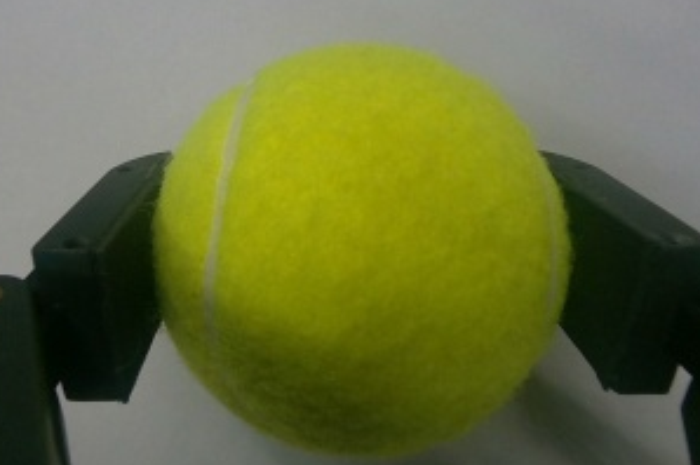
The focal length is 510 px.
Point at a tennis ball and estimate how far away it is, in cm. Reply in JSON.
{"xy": [362, 240], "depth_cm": 6.5}
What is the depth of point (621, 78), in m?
0.128
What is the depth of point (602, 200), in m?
0.080
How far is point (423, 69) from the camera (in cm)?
7.9
